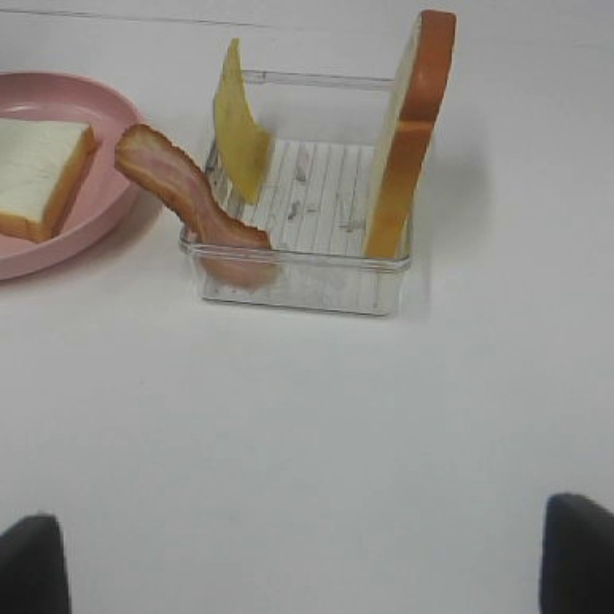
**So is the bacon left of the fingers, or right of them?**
The bacon? left.

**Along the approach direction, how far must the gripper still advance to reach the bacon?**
Close to 35.7 cm.

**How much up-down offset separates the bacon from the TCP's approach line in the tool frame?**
1.4 cm up in the tool frame.

